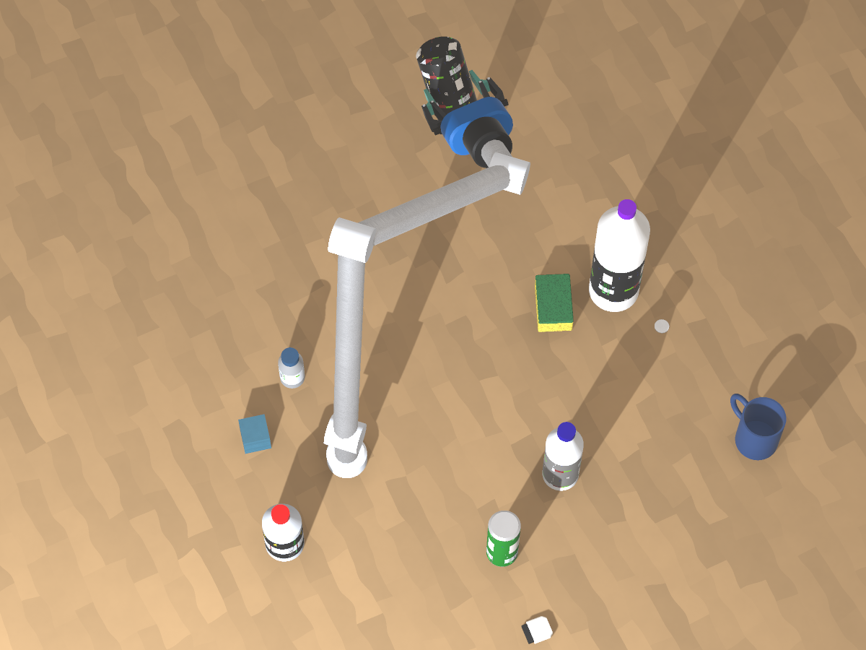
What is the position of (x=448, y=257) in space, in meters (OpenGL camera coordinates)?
(0.027, 0.119, -4.348)

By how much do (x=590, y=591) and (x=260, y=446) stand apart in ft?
1.994

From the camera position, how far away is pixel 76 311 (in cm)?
430.1

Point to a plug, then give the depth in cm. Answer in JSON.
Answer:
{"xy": [537, 630], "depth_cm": 404.8}

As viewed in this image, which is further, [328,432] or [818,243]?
[818,243]

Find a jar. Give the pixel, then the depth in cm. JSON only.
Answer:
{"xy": [446, 73], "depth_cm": 400.7}

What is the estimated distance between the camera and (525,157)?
14.544 feet

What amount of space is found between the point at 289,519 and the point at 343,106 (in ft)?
2.813

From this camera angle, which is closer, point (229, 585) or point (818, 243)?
point (229, 585)

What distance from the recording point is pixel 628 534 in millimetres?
4133

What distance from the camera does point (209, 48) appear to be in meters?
4.525

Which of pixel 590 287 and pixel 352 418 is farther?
pixel 590 287

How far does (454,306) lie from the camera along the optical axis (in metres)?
4.308

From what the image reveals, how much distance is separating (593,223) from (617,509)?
1.774 feet

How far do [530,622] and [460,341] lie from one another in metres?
0.525

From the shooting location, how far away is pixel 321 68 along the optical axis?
4.508 metres

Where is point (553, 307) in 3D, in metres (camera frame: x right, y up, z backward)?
(0.208, 0.031, -4.265)

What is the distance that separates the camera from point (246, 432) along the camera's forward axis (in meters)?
4.158

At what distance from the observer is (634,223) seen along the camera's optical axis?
4.065 metres
